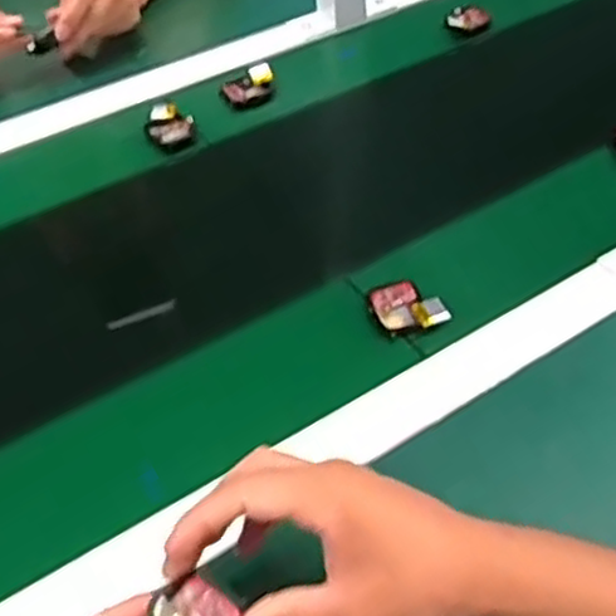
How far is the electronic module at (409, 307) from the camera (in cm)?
59.3
